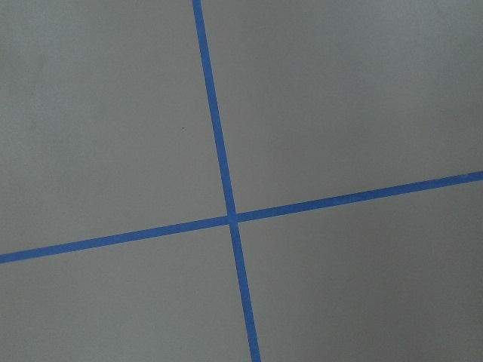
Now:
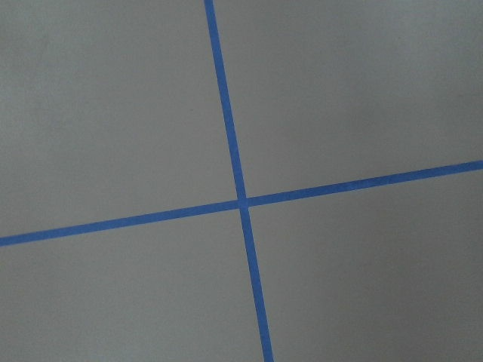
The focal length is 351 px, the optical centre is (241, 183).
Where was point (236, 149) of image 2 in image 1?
[226, 166]
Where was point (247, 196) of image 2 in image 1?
[237, 212]
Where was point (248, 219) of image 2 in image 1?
[238, 235]
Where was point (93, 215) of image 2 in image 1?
[87, 230]
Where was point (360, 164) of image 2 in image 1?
[346, 181]
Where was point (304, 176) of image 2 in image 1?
[292, 192]
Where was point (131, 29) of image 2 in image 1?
[125, 50]
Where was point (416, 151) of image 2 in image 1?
[400, 167]
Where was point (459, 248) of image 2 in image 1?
[443, 262]
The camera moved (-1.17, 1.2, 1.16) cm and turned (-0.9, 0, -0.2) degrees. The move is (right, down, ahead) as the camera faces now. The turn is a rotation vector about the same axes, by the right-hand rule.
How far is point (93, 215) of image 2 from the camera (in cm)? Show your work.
Match in image 1: (87, 230)
Lens distortion: small
Without the rotation = (87, 230) rotated by (0.9, 0, 0.2) degrees = (87, 224)
Disparity in y = 224 - 215 = 9 px, too small to triangulate
Depth ≈ 38.7 cm
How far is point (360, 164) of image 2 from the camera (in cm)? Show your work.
Match in image 1: (346, 181)
Lens distortion: small
Without the rotation = (346, 181) rotated by (0.9, 0, 0.2) degrees = (346, 176)
Disparity in x = 346 - 360 = -14 px
Pixels from centre = 346 - 241 = 105 px
Depth = (focal length * move right - pixels from centre * move ahead) / disparity = (351 * (-1.17) - 105 * 1.16) / (-14) = (-410.67 - 121.8) / (-14) = -532.47 / (-14) = 38.0 cm
